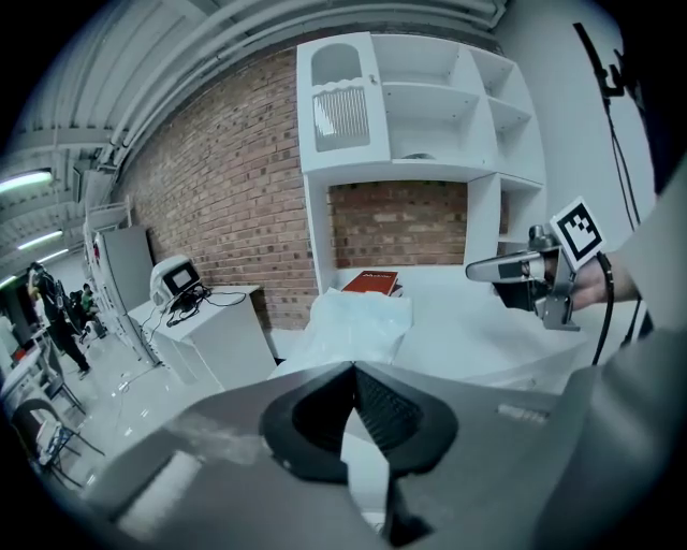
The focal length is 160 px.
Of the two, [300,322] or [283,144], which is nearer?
[283,144]

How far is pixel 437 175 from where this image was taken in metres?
0.550

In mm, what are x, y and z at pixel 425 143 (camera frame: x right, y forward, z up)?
(354, 566, 617)

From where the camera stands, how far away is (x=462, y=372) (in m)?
0.301

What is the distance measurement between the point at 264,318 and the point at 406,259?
3.480ft

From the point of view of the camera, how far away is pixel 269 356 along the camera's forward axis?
1064 millimetres

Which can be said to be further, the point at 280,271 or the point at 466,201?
the point at 280,271

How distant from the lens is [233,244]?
37.21 inches

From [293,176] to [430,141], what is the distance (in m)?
0.705

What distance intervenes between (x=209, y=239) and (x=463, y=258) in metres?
1.672

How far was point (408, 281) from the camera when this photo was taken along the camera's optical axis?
0.778 m

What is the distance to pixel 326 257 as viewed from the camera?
28.04 inches

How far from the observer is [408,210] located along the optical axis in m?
0.750

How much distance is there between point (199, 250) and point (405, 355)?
1.520 metres

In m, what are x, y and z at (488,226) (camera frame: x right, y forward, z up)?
(0.553, 0.498, 0.206)

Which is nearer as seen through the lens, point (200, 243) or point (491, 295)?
point (491, 295)

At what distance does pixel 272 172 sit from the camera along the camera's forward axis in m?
0.759

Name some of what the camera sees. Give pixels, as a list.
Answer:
- crumpled white wad (355, 321)
